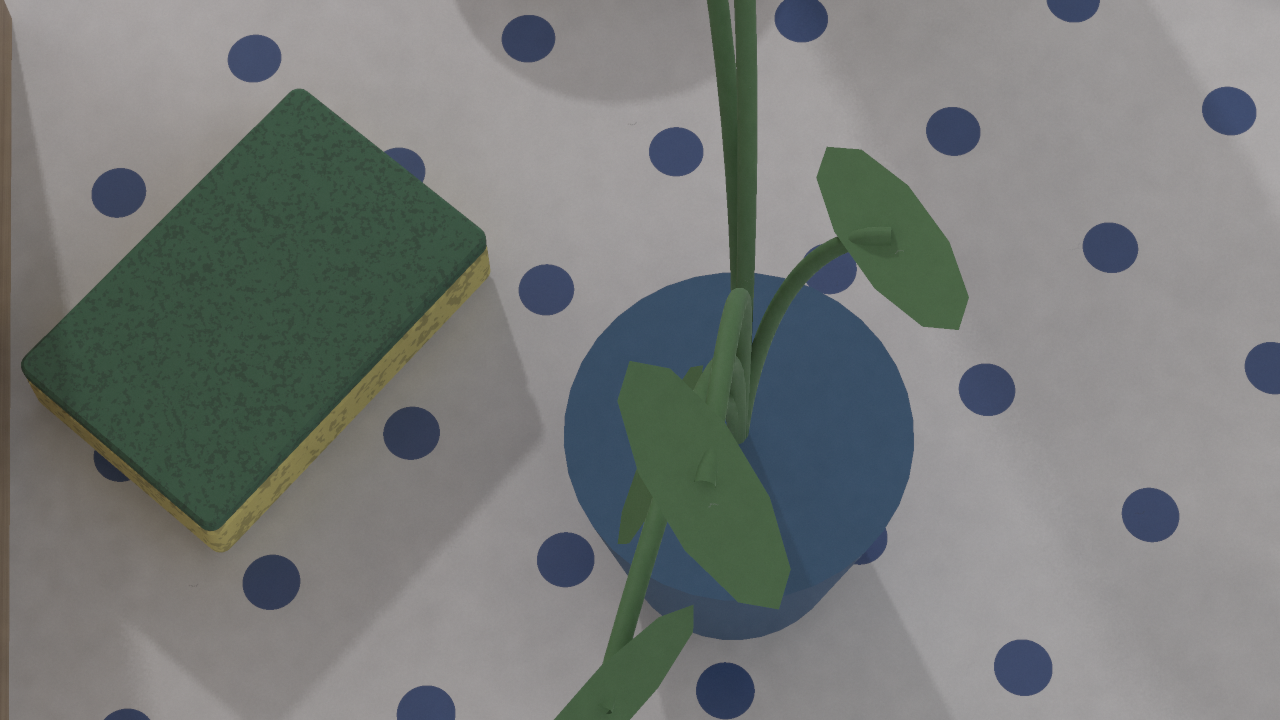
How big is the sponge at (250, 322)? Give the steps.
True size ≈ 11.1 cm
Opposite edges: (115, 465), (400, 165)
Size in pixels = √((400 - 115)² + (465 - 165)²) = 414 px
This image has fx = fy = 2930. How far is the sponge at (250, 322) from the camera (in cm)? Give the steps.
Depth = focal length · true size / size in pixels = 2930 · 11.1 / 414 = 78.6 cm
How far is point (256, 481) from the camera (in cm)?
76.0
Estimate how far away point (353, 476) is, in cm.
78.6
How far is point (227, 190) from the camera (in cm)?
79.0
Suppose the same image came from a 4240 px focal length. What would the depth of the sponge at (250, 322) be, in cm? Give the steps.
Depth = focal length · true size / size in pixels = 4240 · 11.1 / 414 = 113.7 cm
